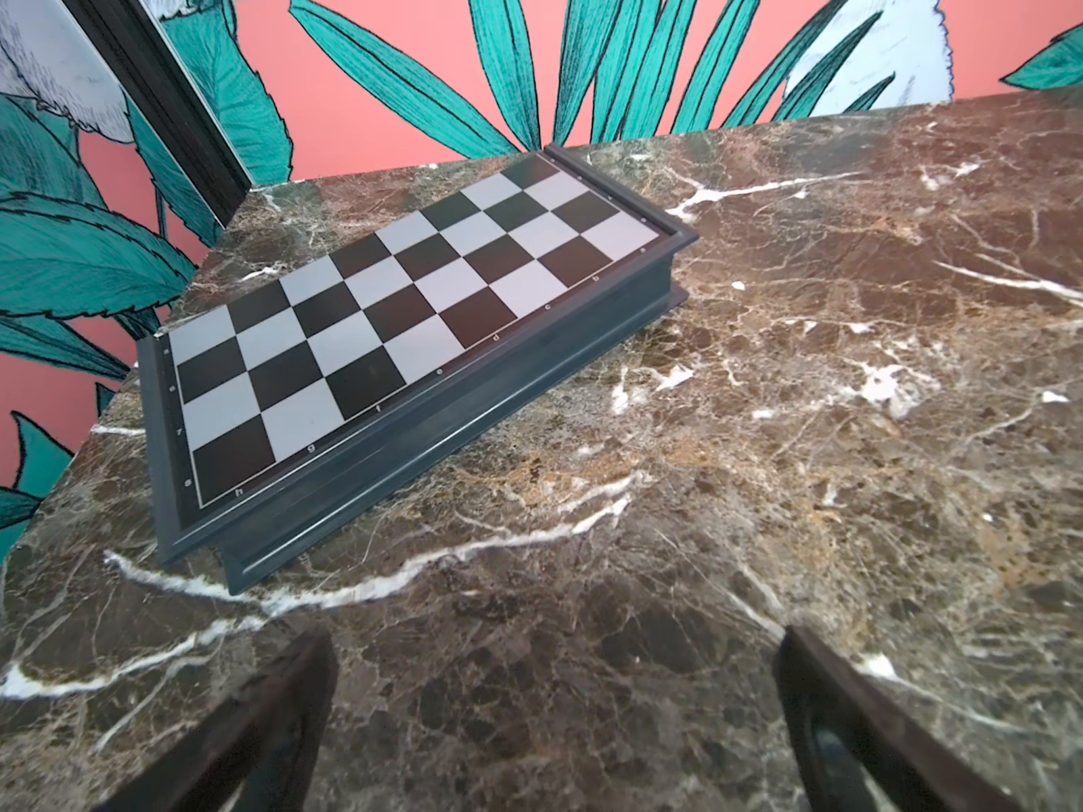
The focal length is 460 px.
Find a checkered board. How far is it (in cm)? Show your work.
Position in the image: (295, 362)
Endpoints: (183, 425), (602, 194)
Apparent size = √((602 − 183)² + (425 − 194)²) = 478 px
True size ≈ 22.9 cm
Distance = focal length × true size ÷ apparent size = 460 × 22.9 ÷ 478 = 22.0 cm
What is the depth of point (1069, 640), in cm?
14.6
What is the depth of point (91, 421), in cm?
30.0
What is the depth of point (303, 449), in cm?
18.0
